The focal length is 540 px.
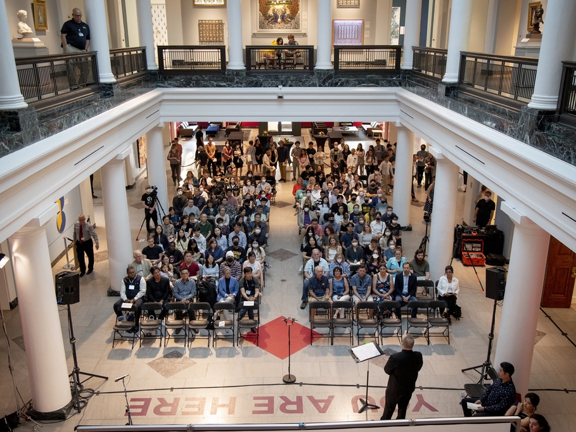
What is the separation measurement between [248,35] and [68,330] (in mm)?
20112

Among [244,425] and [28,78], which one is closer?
[244,425]

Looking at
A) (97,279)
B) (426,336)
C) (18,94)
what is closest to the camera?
(18,94)

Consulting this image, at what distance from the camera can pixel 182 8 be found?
26997mm

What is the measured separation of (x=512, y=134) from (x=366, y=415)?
4.94m

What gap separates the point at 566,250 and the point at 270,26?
20.2m

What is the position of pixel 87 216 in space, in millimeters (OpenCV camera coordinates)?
(-6222, 29, 16924)

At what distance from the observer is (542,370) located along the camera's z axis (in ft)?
32.8

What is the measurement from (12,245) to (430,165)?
1594 cm

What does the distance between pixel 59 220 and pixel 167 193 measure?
530cm

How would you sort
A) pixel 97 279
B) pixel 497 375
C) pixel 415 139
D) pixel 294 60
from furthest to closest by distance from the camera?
pixel 415 139
pixel 294 60
pixel 97 279
pixel 497 375

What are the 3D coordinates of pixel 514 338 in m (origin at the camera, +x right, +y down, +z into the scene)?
(3.68, 1.99, 8.79)

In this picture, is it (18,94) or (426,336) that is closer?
(18,94)

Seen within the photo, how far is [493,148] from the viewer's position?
839cm

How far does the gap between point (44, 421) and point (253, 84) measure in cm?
1060

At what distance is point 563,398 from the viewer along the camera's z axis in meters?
9.20

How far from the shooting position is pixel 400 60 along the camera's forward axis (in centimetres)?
1591

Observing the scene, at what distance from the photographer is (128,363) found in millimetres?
10368

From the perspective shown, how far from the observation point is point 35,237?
7934mm

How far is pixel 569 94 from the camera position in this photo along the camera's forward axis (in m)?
7.34

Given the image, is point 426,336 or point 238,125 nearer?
point 426,336

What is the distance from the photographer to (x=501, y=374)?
25.9 feet

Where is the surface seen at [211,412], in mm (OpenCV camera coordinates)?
(-1261, 3235, 8944)
